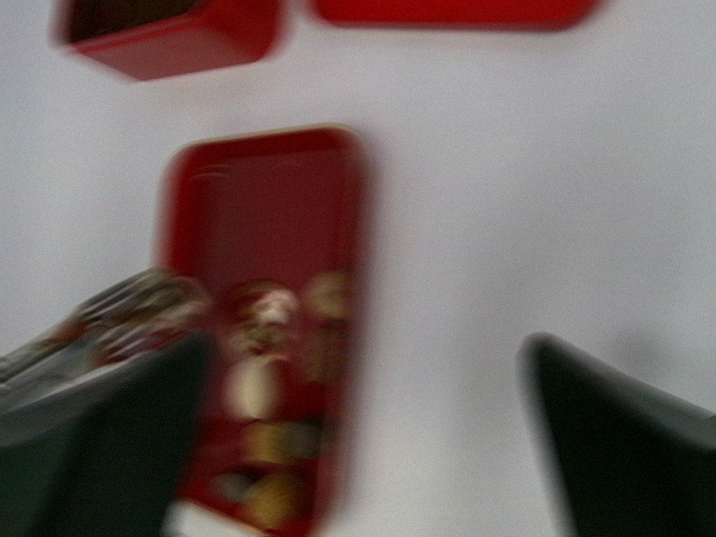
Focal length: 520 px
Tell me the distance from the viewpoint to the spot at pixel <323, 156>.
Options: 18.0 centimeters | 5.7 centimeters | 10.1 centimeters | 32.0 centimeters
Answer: 32.0 centimeters
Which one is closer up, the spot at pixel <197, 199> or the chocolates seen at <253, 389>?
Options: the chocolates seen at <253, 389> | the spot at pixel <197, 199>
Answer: the chocolates seen at <253, 389>
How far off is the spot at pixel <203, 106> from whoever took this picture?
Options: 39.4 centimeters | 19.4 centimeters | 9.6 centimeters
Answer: 39.4 centimeters
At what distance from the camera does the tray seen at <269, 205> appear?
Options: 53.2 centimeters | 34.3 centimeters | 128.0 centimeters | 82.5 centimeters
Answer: 34.3 centimeters
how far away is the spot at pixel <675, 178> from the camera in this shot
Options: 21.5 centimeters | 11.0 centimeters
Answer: 21.5 centimeters
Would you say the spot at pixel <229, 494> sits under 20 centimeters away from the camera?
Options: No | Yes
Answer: No
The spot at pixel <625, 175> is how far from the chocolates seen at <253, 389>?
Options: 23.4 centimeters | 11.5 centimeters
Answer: 23.4 centimeters
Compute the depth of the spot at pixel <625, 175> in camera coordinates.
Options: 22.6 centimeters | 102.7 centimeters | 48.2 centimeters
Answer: 22.6 centimeters
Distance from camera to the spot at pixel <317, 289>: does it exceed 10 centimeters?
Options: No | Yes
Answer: Yes
